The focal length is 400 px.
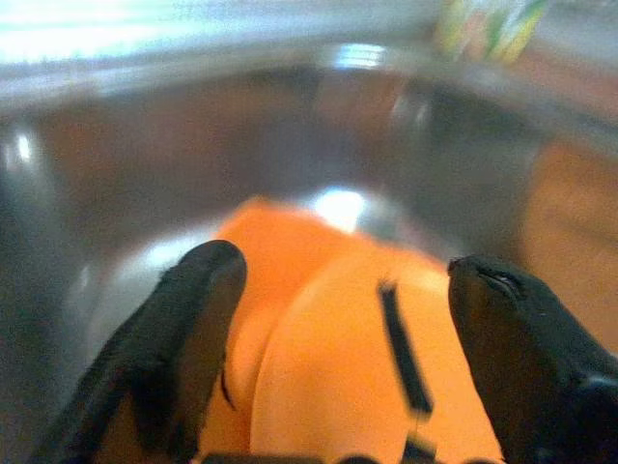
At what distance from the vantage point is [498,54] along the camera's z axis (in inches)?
13.69

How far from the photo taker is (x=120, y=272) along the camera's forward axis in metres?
0.29

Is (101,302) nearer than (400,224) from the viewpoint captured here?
Yes

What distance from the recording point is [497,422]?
0.251 feet

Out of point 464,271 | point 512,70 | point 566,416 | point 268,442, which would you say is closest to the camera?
point 566,416

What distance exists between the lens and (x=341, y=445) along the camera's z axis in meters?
0.22

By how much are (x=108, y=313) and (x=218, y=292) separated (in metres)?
0.24

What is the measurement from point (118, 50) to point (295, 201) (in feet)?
0.60

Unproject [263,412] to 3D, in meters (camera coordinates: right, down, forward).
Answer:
(-0.027, 0.097, 0.213)

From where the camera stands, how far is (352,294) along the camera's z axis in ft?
0.95

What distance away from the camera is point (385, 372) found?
0.26 meters

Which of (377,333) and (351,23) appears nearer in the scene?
(377,333)

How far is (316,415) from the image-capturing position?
22.1cm

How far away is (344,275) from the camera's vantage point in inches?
11.66

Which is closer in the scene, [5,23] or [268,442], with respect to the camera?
[268,442]

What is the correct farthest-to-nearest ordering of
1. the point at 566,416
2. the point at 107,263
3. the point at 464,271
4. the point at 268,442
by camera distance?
the point at 107,263 > the point at 268,442 > the point at 464,271 > the point at 566,416

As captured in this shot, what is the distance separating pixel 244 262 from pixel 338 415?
0.16 metres

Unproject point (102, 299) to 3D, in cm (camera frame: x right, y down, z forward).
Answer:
(-15.0, 4.7, 27.9)

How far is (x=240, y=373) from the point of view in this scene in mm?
225

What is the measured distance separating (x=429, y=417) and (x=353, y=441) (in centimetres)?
5.3

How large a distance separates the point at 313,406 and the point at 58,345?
0.538 feet

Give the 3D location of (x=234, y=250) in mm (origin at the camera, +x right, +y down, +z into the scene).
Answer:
(-19, 4, 95)

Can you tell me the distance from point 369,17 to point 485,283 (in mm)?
373
